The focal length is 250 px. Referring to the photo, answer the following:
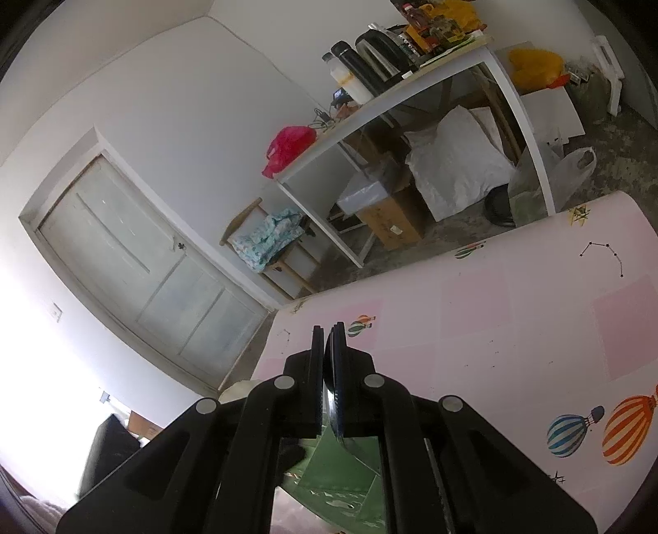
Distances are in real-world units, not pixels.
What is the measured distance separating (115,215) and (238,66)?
167.6 centimetres

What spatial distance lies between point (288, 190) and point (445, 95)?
1169 mm

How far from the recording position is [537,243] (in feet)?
0.828

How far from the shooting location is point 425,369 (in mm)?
273

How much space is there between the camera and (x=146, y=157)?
126.4cm

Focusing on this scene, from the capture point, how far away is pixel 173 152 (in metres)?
1.376

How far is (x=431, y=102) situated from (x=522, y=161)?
735 mm

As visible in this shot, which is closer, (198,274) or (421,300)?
(421,300)

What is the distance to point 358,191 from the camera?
3.923 feet

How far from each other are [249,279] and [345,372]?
1.687 meters

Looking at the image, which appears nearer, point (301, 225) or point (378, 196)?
point (378, 196)

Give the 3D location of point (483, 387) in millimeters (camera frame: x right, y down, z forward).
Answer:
(163, 120, 205)

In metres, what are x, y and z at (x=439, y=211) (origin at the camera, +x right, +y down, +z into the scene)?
(0.596, -0.314, 1.211)

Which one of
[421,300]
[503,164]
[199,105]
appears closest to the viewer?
[421,300]

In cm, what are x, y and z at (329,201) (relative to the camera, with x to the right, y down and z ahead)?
(3.0, -56.9, 201.8)

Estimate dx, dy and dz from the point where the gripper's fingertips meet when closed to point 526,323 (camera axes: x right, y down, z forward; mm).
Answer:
(220, 21, 81)

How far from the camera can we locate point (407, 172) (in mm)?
1167

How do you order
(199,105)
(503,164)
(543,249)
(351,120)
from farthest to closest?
(199,105) → (503,164) → (351,120) → (543,249)

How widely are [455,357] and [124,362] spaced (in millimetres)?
1773

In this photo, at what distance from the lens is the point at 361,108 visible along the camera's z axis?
63.9cm

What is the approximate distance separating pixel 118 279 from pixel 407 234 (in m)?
1.921

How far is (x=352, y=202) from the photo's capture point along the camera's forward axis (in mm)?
1255

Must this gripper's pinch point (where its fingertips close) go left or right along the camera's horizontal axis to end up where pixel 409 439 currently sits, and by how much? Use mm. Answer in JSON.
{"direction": "right", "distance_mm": 20}

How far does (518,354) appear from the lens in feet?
0.646

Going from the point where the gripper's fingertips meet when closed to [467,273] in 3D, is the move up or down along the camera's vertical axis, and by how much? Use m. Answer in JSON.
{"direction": "up", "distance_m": 0.033}

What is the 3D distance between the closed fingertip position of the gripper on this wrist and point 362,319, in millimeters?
300

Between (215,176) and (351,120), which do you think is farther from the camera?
(215,176)
